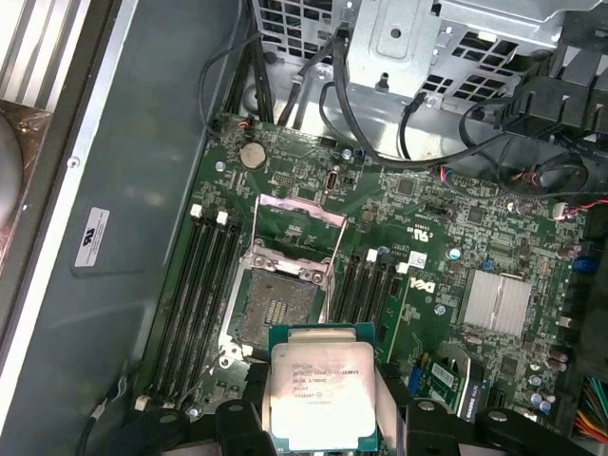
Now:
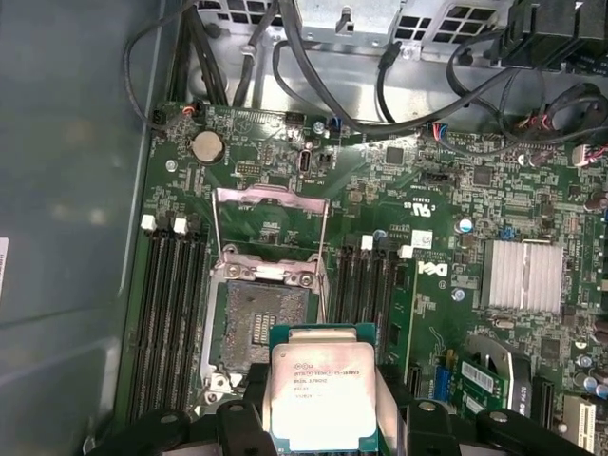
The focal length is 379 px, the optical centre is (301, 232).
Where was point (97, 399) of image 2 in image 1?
[131, 348]
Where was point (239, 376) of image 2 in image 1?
[250, 348]
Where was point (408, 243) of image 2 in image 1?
[406, 261]
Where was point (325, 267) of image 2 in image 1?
[334, 270]
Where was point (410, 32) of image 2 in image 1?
[435, 87]
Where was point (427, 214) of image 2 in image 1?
[425, 239]
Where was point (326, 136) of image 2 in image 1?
[351, 161]
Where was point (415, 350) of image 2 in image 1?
[397, 349]
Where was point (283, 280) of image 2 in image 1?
[298, 275]
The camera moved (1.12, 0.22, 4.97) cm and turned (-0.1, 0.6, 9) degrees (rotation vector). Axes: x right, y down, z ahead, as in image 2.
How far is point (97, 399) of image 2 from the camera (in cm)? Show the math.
In image 1: (131, 348)
Lens distortion: small
Corrected for the turn = (131, 348) rotated by (0.1, -0.6, -9) degrees = (147, 373)
Parallax in x = 147 - 97 = 50 px
Pixels from centre = 147 - 301 = -154 px
Depth = (focal length × move right - pixels from centre × move ahead) / parallax = (379 × 1.12 - (-154) × 4.97) / 50 = (424.48 - (-765.38)) / 50 = 1189.86 / 50 = 23.8 cm
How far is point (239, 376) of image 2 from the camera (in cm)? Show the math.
In image 1: (250, 348)
Lens distortion: small
Corrected for the turn = (250, 348) rotated by (0.1, -0.6, -9) degrees = (265, 354)
Parallax in x = 265 - 239 = 26 px
Pixels from centre = 265 - 301 = -36 px
Depth = (focal length × move right - pixels from centre × move ahead) / parallax = (379 × 1.12 - (-36) × 4.97) / 26 = (424.48 - (-178.92)) / 26 = 603.4 / 26 = 23.2 cm
